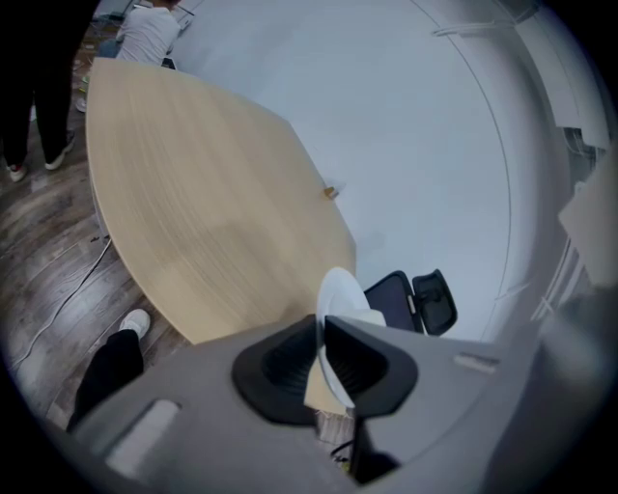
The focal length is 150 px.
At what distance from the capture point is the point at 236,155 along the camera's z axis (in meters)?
0.293

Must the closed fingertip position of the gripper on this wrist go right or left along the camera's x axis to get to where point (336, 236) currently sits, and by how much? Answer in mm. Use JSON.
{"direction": "right", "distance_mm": 118}

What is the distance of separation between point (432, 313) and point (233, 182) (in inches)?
35.05

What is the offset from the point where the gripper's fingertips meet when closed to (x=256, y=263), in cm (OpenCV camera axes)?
(-11.0, -2.1, 14.6)

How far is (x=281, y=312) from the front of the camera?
0.265m

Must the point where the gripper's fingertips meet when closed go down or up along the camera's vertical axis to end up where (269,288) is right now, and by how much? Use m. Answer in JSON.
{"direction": "down", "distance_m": 0.027}

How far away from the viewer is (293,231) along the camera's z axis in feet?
1.334

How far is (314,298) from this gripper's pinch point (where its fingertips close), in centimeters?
28.2

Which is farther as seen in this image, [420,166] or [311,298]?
[420,166]

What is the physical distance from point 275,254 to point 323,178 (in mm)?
802

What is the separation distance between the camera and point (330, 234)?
683 millimetres

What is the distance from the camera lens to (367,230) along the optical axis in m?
1.029

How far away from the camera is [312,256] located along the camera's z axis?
0.456 metres

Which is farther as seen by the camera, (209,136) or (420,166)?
(420,166)

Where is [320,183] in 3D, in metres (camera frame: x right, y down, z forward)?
(0.049, -0.383, 0.848)

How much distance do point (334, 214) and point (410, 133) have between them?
72.4 centimetres

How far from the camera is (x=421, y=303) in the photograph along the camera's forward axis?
586mm

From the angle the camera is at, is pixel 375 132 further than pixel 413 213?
No

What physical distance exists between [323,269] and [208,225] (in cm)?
37.8

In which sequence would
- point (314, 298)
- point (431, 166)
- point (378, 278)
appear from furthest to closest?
point (378, 278) → point (431, 166) → point (314, 298)

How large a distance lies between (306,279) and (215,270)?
0.776ft

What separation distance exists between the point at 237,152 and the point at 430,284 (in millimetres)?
951

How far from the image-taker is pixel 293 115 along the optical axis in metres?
0.772

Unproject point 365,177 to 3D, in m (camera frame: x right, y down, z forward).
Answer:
(0.348, -0.453, 0.868)

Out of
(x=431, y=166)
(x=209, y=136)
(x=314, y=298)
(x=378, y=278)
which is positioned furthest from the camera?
(x=378, y=278)

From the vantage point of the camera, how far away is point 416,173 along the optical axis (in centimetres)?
76.8

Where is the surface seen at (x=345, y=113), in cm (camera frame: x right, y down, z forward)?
(20.5, -82.7, 70.7)
